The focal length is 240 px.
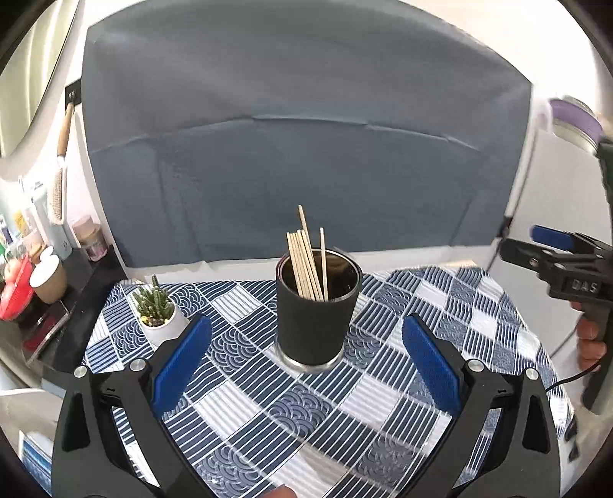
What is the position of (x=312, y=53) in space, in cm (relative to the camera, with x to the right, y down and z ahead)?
(1.1, -34.2, 30.6)

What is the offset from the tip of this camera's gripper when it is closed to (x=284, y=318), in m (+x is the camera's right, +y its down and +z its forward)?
(-0.027, 0.054, 0.162)

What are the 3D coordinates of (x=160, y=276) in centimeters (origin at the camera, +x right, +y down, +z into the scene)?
(-38.0, 6.9, 52.9)

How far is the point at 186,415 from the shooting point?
0.820 ft

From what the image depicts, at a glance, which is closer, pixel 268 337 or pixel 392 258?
pixel 268 337

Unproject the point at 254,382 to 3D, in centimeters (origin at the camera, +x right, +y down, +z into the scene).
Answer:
(-7.9, 20.3, 31.5)

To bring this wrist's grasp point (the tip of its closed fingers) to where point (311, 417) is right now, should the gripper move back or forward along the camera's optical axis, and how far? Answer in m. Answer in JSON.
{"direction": "forward", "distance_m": 0.145}

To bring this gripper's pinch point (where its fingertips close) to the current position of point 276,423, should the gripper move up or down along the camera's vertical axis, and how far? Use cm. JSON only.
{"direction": "down", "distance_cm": 21.0}

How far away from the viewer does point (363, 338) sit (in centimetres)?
39.4

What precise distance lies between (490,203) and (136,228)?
980mm

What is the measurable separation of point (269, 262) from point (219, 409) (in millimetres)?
356

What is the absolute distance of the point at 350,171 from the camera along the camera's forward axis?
454 mm

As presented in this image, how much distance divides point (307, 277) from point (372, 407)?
224mm

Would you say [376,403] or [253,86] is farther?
[253,86]

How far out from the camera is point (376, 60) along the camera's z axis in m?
0.321

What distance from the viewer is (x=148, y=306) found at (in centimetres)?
29.4

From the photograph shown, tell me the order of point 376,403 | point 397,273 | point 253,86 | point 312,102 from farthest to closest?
point 397,273
point 312,102
point 253,86
point 376,403

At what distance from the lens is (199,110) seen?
1.097 feet

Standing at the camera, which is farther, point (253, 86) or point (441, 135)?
point (441, 135)

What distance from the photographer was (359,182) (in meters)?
0.473

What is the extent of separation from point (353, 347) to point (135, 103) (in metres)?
0.606

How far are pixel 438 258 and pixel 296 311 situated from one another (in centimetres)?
57.4

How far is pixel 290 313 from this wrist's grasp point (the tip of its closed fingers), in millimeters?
154

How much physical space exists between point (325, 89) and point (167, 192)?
0.367 m

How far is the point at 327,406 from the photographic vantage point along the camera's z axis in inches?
11.45

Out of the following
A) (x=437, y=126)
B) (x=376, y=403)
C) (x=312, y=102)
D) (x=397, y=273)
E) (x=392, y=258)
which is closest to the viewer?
(x=376, y=403)

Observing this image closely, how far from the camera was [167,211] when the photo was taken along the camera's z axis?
435 mm
